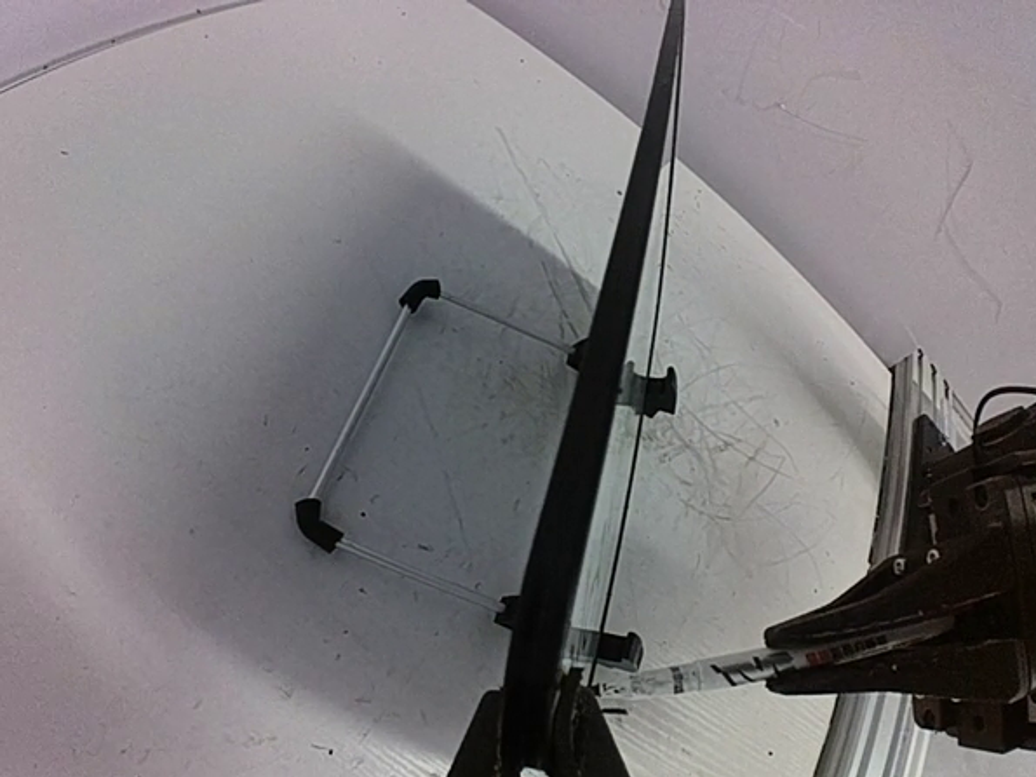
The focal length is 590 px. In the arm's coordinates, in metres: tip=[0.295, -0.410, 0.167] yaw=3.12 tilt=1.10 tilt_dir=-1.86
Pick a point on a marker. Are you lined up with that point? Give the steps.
Marker: at (753, 666)
Spot straight below the gripper: (366, 726)
Error right in the image ~ 0.084 m
Error up in the image ~ 0.014 m
Image right, in the arm's axes = (cos(yaw), sin(yaw)) = (cos(3.12), sin(3.12)) = (-1.000, 0.022)
Image up, in the arm's axes = (-sin(yaw), cos(yaw)) = (-0.022, -1.000)
Move = error right * image right + error up * image up = 0.084 * (-1.000, 0.022) + 0.014 * (-0.022, -1.000) = (-0.084, -0.012) m
Target = tip + move = (0.295, -0.410) + (-0.084, -0.012) = (0.211, -0.422) m
Length of the move = sqrt((-0.084)**2 + (-0.012)**2) = 0.085 m
Lined up (within 0.02 m)? 0.085 >= 0.02, so no
